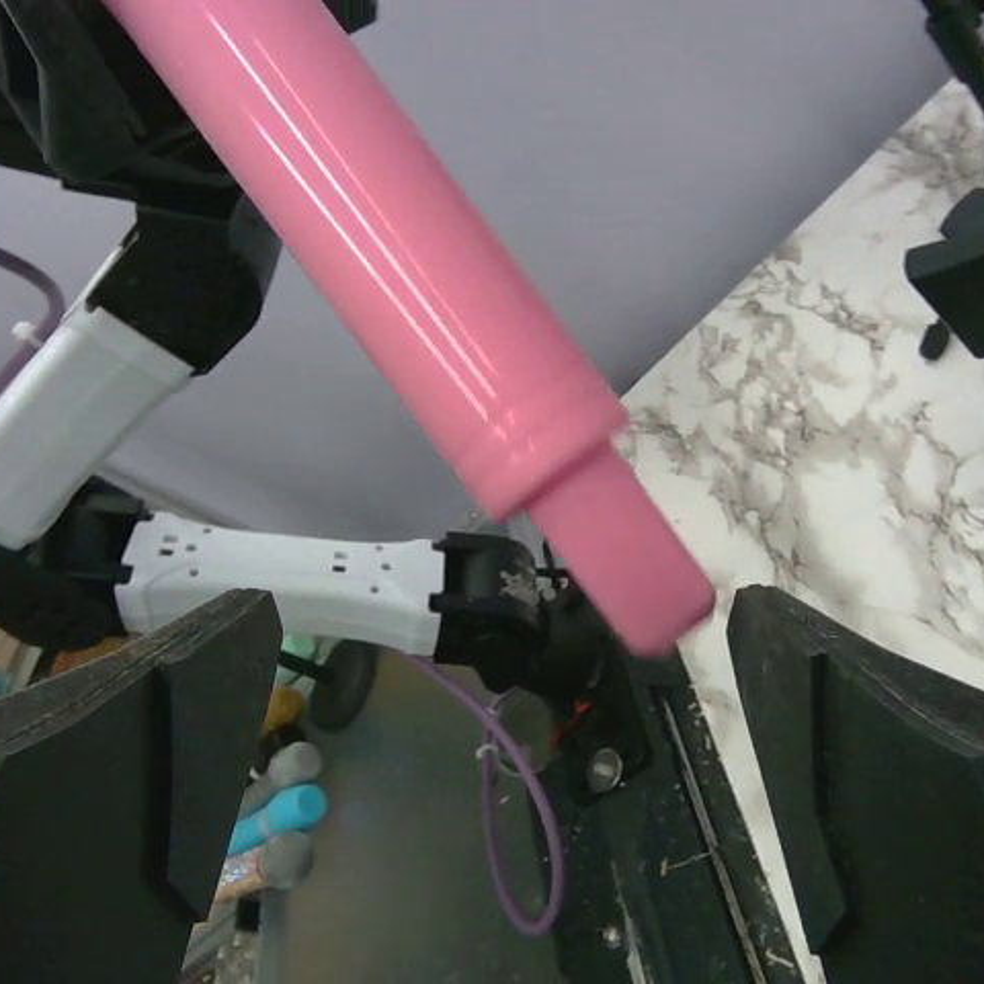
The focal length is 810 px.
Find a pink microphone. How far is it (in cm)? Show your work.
Pixel: (292, 107)
Edges: (361, 344), (498, 242)
Size in pixels = √((498 - 361)² + (344 - 242)²) = 171 px
Physical size ≈ 3.0 cm
Depth = focal length · physical size / size in pixels = 810 · 3.0 / 171 = 14.2 cm
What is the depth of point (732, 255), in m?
0.728
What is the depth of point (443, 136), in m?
0.635
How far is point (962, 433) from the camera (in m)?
0.464
